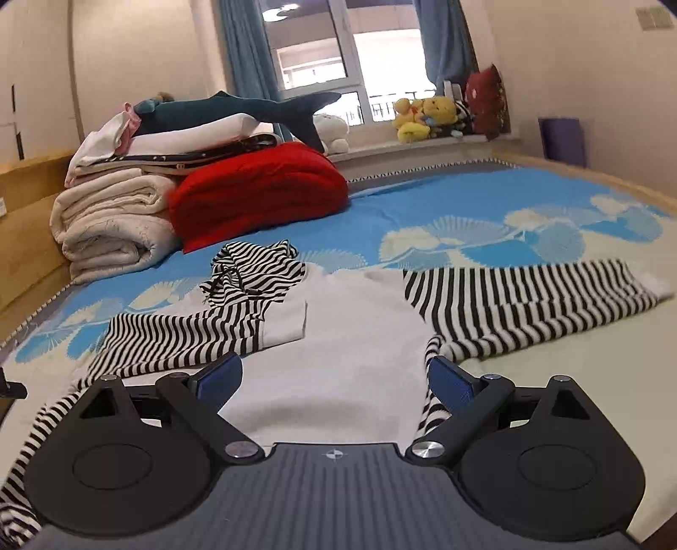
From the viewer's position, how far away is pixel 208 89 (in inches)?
50.42

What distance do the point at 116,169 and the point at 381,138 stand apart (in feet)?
5.140

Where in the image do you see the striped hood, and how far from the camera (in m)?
(254, 275), 0.573 m

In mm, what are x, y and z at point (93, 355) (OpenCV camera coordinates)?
(-472, 136, 473)

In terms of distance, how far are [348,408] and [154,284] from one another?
0.689m

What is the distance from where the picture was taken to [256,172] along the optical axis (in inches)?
34.68

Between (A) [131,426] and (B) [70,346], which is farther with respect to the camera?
(B) [70,346]

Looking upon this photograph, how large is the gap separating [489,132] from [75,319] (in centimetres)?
190.8

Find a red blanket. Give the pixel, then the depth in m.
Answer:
(258, 191), 0.913 m

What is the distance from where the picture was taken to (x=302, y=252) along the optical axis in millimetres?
725

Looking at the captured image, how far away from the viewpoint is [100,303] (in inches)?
28.99

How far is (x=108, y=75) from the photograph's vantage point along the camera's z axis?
113.5 cm

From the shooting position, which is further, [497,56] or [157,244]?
[497,56]

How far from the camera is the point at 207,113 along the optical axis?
1.010m

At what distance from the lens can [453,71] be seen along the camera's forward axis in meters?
1.633

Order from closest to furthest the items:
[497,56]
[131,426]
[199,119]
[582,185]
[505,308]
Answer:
[131,426], [505,308], [582,185], [199,119], [497,56]

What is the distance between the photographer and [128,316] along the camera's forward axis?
19.58 inches

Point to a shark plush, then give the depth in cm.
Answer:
[245, 110], 102.1 cm

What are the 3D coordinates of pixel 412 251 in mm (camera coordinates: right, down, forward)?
(150, -65, 592)

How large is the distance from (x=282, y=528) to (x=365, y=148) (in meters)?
1.527
